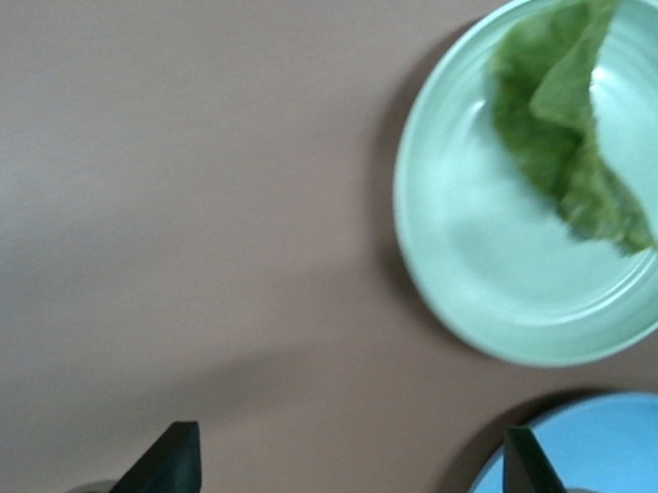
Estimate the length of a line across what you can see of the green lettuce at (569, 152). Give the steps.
Physical span: about 12.5 cm
Endpoints: (549, 6), (582, 237)
Apparent span = sqrt((582 - 549)^2 + (237 - 6)^2) = 233 px
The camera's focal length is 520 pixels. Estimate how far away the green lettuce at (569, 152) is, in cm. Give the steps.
Depth = focal length * physical span / apparent span = 520 * 12.5 / 233 = 27.9 cm
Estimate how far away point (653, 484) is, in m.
0.345
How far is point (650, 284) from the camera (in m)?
0.305
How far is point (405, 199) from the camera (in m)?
0.255
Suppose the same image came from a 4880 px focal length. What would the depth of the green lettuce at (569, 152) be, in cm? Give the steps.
Depth = focal length * physical span / apparent span = 4880 * 12.5 / 233 = 261.8 cm
